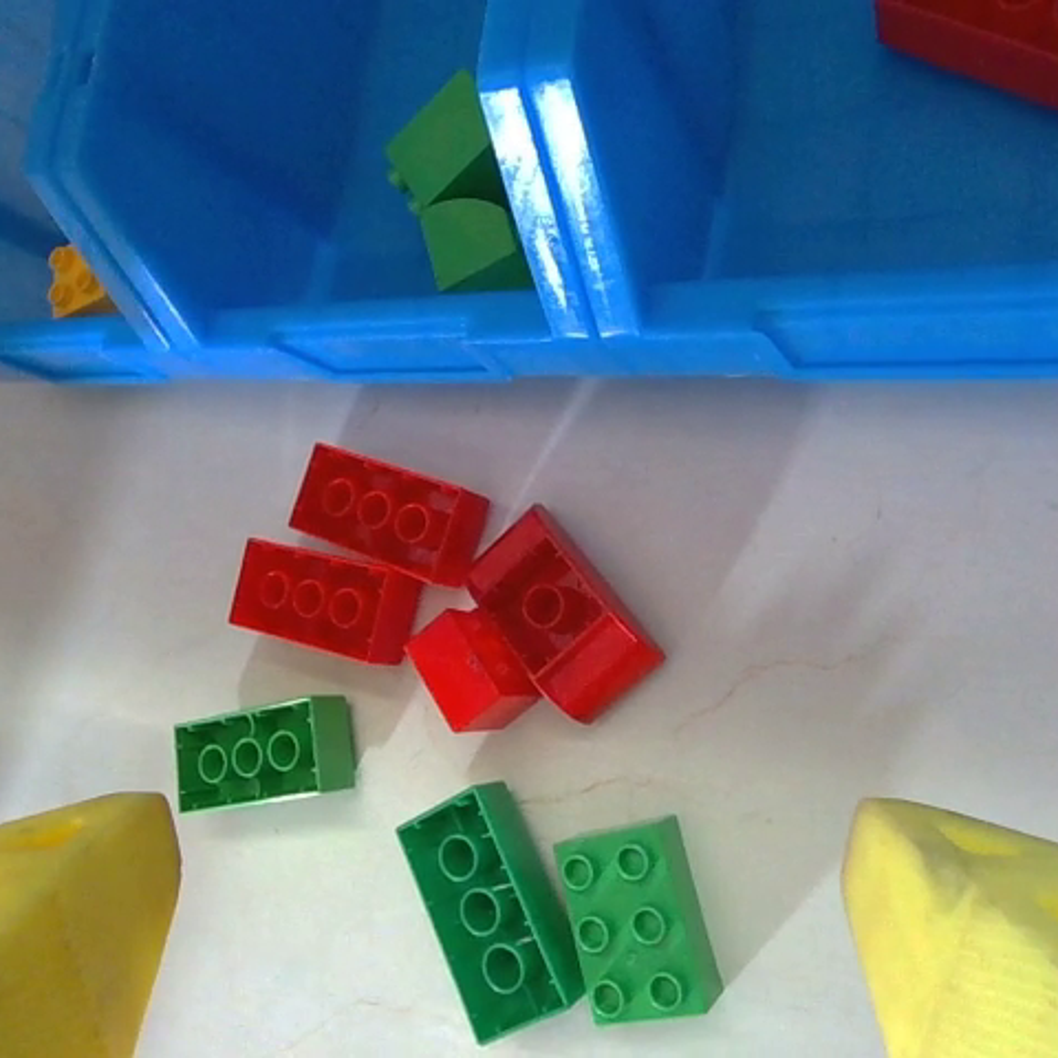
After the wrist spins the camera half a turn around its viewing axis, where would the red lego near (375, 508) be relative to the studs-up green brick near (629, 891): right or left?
Right
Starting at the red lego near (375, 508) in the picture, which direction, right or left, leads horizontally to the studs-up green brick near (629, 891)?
Right
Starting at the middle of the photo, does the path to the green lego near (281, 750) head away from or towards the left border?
Towards
